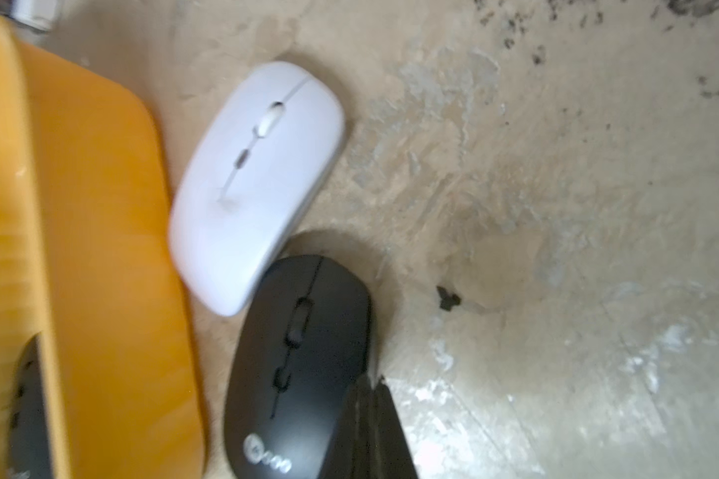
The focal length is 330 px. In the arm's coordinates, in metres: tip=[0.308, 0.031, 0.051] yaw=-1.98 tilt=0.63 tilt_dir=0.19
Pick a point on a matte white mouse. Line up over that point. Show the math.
Matte white mouse: pixel (262, 162)
Where the gripper would land: (406, 352)
Offset right in the picture ≈ -0.052 m
Offset up in the picture ≈ 0.072 m
Picture right, in the arm's axes = (cos(yaw), sin(yaw)) = (cos(-1.98), sin(-1.98)) = (-0.398, -0.917)
Picture up, in the arm's axes = (-sin(yaw), cos(yaw)) = (0.917, -0.398)
Move = offset right × picture right + offset up × picture up = -0.052 × (-0.398, -0.917) + 0.072 × (0.917, -0.398) = (0.087, 0.019) m
Target = tip + move = (0.308, 0.031) + (0.087, 0.019) = (0.395, 0.050) m
Distance to move = √(0.087² + 0.019²) = 0.089 m
Lined up to begin with (within 0.02 m)? 0.089 ≥ 0.02, so no
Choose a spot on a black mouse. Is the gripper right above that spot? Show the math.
Black mouse: pixel (302, 358)
Where the gripper would land: (406, 352)
Offset right in the picture ≈ -0.033 m
Offset up in the picture ≈ 0.002 m
Picture right, in the arm's axes = (cos(yaw), sin(yaw)) = (cos(-1.98), sin(-1.98)) = (-0.398, -0.917)
Picture up, in the arm's axes = (-sin(yaw), cos(yaw)) = (0.917, -0.398)
Move = offset right × picture right + offset up × picture up = -0.033 × (-0.398, -0.917) + 0.002 × (0.917, -0.398) = (0.015, 0.029) m
Target = tip + move = (0.308, 0.031) + (0.015, 0.029) = (0.323, 0.060) m
Distance to move = √(0.015² + 0.029²) = 0.033 m
Lined up (within 0.02 m)? 0.033 ≥ 0.02, so no
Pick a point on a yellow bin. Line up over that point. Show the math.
Yellow bin: pixel (1, 172)
Where the gripper would land: (406, 352)
Offset right in the picture ≈ -0.266 m
Offset up in the picture ≈ 0.081 m
Picture right, in the arm's axes = (cos(yaw), sin(yaw)) = (cos(-1.98), sin(-1.98)) = (-0.398, -0.917)
Picture up, in the arm's axes = (-sin(yaw), cos(yaw)) = (0.917, -0.398)
Move = offset right × picture right + offset up × picture up = -0.266 × (-0.398, -0.917) + 0.081 × (0.917, -0.398) = (0.180, 0.212) m
Target = tip + move = (0.308, 0.031) + (0.180, 0.212) = (0.488, 0.243) m
Distance to move = √(0.180² + 0.212²) = 0.278 m
Lined up to begin with (within 0.02 m)? 0.278 ≥ 0.02, so no
